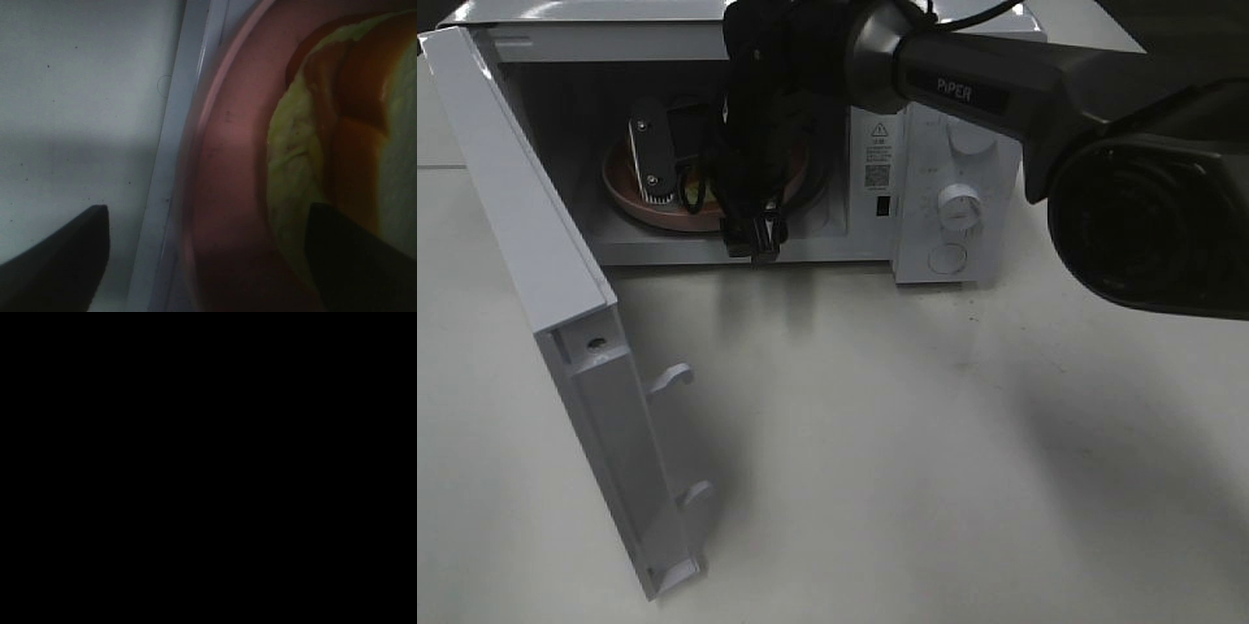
point (52, 53) camera range (centimeters) ... 18
est. distance point (57, 107) to point (133, 77) (centimeters) ... 4
point (57, 107) range from camera (centimeters) ... 19
estimated depth of point (133, 77) (centimeters) ... 20
point (43, 53) depth (centimeters) ... 18
point (144, 153) z-depth (centimeters) ... 21
